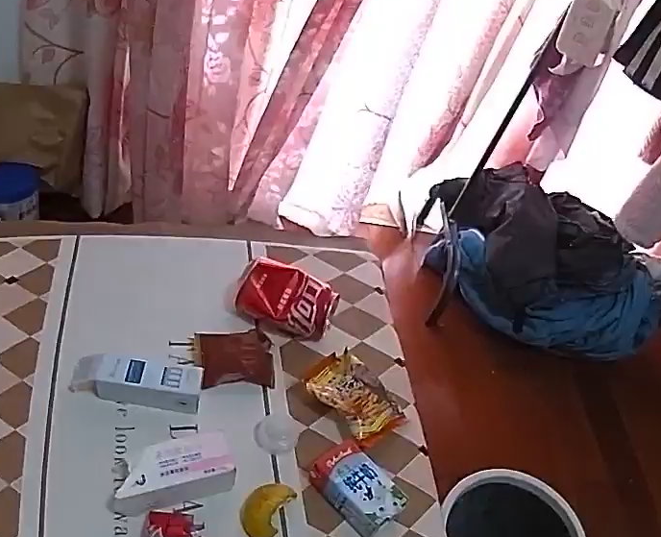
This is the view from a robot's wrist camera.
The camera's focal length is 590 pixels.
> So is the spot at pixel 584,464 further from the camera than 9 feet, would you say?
No.
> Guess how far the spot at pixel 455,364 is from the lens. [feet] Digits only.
4.3
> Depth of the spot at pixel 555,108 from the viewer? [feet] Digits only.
4.5
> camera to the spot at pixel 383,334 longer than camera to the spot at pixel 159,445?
Yes.
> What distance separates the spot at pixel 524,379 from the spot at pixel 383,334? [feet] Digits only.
2.6
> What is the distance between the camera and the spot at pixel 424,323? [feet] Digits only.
4.5
